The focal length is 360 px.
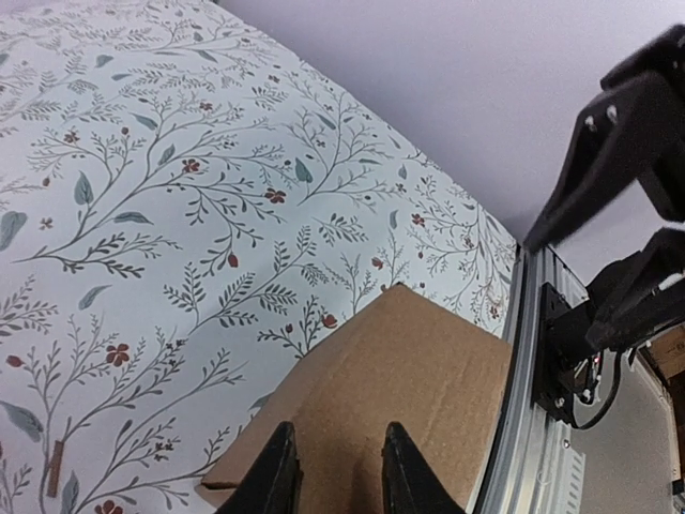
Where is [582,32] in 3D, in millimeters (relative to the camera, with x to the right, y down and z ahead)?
(325, -292, 352)

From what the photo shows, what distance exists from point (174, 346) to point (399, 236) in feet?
0.768

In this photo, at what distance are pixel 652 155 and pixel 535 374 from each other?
312 mm

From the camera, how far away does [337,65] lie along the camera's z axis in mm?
539

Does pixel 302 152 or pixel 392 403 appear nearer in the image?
pixel 392 403

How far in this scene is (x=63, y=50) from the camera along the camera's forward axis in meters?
0.272

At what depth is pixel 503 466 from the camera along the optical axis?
25.7cm

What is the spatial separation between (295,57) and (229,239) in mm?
364

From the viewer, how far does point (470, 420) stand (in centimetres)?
11.4

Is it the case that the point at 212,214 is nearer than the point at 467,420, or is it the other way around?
the point at 467,420

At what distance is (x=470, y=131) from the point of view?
50.3 centimetres

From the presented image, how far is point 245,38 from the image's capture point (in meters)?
0.457

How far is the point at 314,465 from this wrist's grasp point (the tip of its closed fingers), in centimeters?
1.2

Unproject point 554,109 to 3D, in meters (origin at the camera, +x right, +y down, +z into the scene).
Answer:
(0.306, -0.201, 0.430)

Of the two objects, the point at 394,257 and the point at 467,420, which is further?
the point at 394,257

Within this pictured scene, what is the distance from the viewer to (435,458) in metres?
0.102

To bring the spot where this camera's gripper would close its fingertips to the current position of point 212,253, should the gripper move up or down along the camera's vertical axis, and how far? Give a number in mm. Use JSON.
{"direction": "up", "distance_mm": 51}

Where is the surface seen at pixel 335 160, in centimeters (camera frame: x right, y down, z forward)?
(-0.4, -9.6, 37.5)

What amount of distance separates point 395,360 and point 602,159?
0.102m

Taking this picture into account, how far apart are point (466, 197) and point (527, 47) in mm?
234

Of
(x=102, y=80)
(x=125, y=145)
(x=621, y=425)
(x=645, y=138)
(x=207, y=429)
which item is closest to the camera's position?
(x=645, y=138)

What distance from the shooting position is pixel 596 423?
0.344 meters

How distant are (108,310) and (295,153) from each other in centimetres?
23.1

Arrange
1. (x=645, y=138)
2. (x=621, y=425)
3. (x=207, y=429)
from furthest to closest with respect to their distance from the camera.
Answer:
(x=621, y=425)
(x=207, y=429)
(x=645, y=138)

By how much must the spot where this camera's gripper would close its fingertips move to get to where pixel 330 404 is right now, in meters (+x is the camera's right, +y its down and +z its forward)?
(-0.003, -0.004, 0.016)

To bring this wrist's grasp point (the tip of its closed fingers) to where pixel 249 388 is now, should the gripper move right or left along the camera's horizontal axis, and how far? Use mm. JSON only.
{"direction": "left", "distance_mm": 53}

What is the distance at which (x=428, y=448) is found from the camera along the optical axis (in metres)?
0.104
